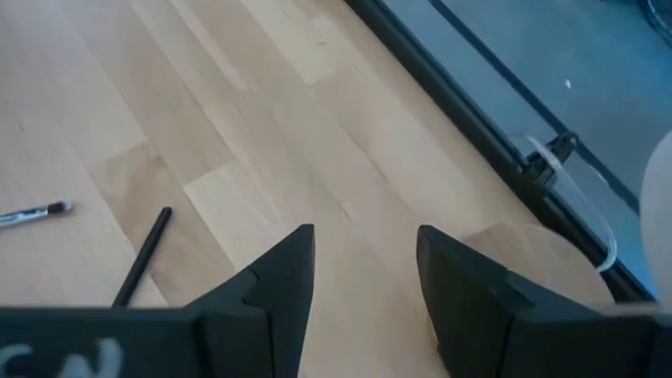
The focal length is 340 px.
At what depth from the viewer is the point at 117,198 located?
0.243 meters

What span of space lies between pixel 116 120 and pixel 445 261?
0.279 m

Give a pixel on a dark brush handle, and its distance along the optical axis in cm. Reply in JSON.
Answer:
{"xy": [142, 257], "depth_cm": 22.9}

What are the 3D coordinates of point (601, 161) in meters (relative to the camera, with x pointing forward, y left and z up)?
(1.570, -1.223, 0.124)

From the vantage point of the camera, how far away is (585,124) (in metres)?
1.638

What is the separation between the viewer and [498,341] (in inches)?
2.48

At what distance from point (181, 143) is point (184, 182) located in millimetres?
34

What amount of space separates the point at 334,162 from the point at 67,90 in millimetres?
217

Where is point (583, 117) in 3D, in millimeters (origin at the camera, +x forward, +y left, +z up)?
(1653, -1200, 346)

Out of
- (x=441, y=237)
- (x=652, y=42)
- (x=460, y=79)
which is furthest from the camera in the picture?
(x=652, y=42)

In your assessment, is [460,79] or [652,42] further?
[652,42]

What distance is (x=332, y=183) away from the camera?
0.284m

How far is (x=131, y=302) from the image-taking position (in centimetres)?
22.1

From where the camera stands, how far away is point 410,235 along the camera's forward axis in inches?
11.04

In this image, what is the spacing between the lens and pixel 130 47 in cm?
29.2

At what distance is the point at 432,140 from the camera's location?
32.2cm

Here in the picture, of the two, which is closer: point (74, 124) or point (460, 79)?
point (74, 124)

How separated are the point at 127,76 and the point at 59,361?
0.305m
